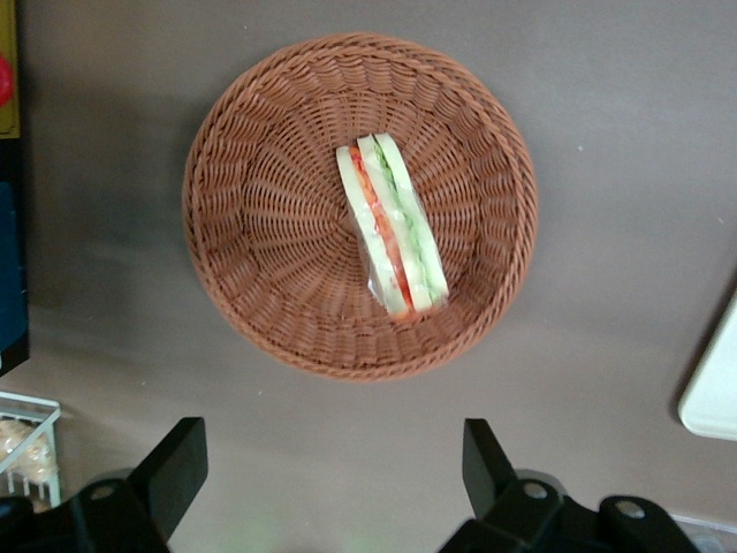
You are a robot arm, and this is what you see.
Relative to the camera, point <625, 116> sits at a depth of 374 millimetres.
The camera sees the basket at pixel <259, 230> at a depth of 420 millimetres.
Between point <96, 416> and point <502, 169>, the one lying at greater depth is point <96, 416>.
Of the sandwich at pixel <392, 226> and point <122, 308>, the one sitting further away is point <122, 308>.
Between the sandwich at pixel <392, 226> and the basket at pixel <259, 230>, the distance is 151 millimetres.
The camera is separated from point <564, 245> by 420 millimetres.
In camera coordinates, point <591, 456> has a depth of 518 millimetres.
